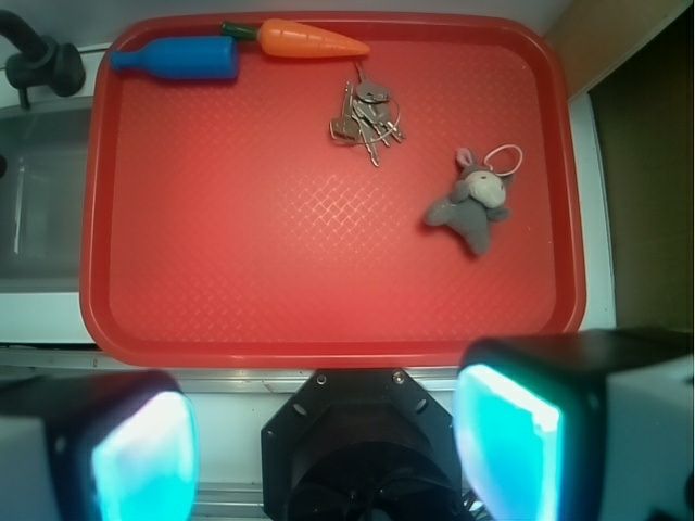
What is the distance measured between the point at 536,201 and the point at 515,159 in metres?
0.041

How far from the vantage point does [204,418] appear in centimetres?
28.0

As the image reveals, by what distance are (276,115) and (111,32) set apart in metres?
0.177

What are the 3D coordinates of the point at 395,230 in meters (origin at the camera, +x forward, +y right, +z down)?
(0.295, 0.054, -0.029)

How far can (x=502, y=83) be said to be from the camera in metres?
0.307

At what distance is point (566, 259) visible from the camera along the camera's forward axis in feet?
0.945

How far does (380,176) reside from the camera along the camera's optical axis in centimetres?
29.9

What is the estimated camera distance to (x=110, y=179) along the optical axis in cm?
29.3

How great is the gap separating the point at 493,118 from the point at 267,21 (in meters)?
0.209

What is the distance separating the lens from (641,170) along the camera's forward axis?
0.864 ft

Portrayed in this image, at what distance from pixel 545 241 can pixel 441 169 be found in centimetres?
10.7

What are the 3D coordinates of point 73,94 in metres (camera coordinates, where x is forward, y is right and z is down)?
(0.304, -0.234, -0.155)

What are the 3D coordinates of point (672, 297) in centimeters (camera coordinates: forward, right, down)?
(24.3, 25.6, 2.4)

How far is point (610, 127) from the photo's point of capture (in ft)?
0.954

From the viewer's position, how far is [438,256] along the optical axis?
293 millimetres

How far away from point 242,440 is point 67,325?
0.174m

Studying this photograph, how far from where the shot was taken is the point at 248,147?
0.982 ft

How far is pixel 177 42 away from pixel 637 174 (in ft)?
1.285
